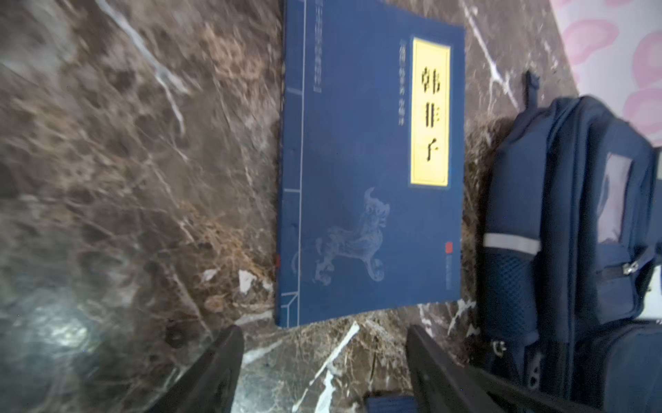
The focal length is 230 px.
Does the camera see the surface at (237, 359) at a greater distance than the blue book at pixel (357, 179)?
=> no
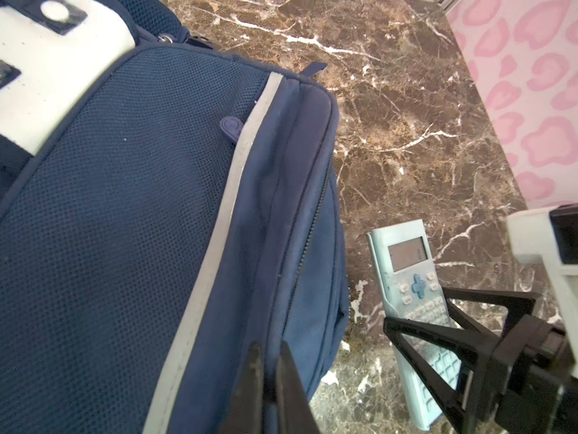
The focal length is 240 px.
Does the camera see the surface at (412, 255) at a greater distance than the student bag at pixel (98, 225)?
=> yes
